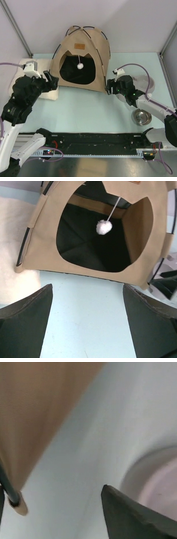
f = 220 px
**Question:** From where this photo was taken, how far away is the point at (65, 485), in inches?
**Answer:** 10.8 inches

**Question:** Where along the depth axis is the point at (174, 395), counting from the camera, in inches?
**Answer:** 11.6 inches

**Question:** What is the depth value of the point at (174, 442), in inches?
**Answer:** 11.1 inches

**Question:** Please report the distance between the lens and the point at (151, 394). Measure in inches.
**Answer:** 11.7 inches

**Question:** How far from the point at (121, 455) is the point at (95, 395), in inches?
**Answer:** 3.3 inches

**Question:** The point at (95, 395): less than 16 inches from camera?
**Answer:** yes

